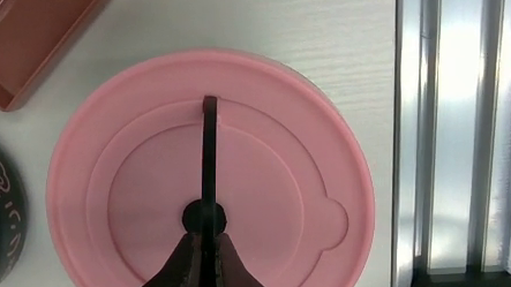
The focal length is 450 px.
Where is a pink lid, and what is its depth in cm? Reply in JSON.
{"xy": [295, 195], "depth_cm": 16.7}
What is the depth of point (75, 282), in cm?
17.3
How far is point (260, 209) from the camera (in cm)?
16.9
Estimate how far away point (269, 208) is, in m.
0.17
